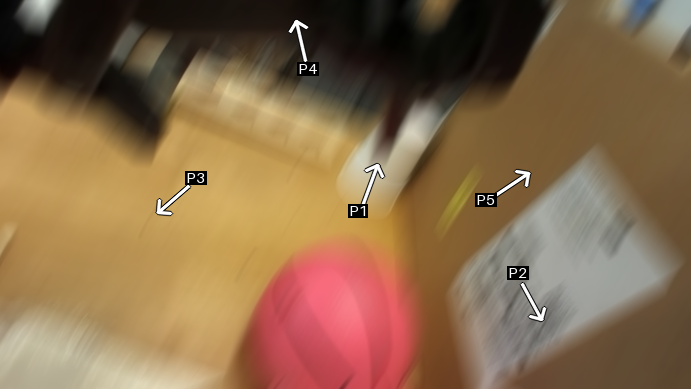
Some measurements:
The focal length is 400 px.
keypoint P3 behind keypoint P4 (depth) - 28.2cm
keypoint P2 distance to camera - 25.5cm
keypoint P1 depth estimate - 50.6cm
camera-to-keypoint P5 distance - 32.1cm
